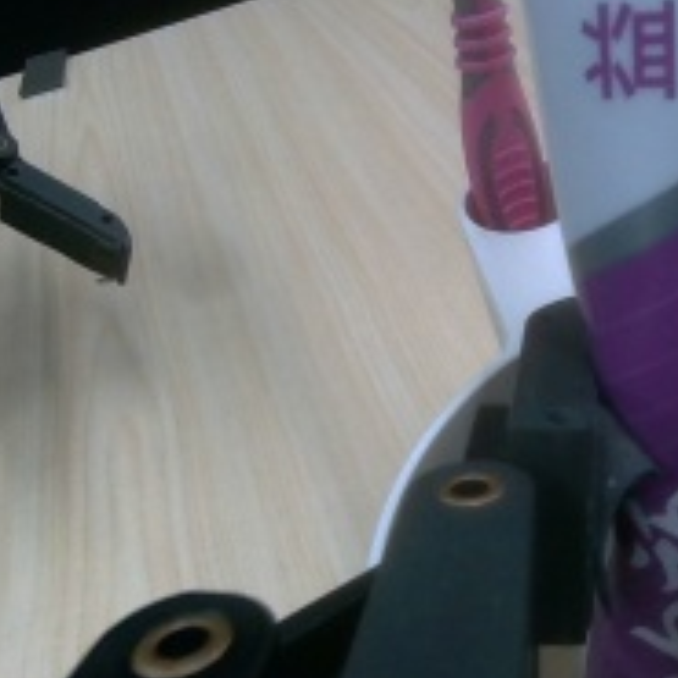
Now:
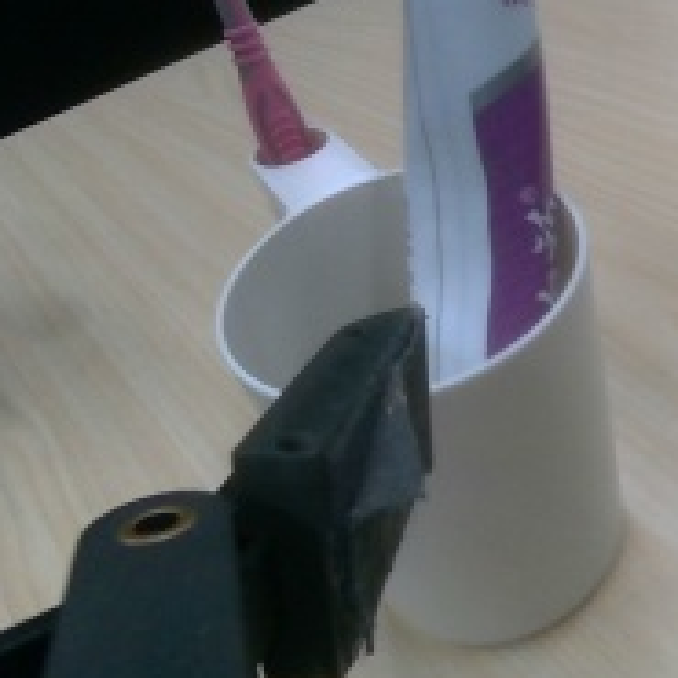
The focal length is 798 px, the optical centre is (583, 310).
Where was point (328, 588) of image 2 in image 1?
on the gripper
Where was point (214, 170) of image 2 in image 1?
[407, 103]
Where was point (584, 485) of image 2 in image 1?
out of view
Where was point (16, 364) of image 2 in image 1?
[154, 312]
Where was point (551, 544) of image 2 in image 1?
out of view
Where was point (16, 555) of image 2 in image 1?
[104, 586]
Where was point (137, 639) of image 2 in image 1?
on the gripper
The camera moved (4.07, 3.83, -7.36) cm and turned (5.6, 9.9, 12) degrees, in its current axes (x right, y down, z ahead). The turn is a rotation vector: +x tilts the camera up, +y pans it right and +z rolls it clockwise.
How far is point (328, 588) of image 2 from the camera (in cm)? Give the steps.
In image 1: it moves with the camera, so can't triangulate
Depth: about 7.0 cm
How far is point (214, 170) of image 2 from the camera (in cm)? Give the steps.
In image 1: (407, 103)
Lens distortion: small
With the camera's turn undone = (407, 103) rotated by (-5.6, -9.9, -12) degrees = (227, 232)
Disparity in y = 232 - 170 = 62 px
Pixels from centre = 232 - 310 = -78 px
Depth = (focal length * move down - pixels from centre * move ahead) / disparity = (798 * 3.83 - (-78) * (-7.36)) / 62 = (3056.34 - 574.08) / 62 = 2482.26 / 62 = 40.0 cm
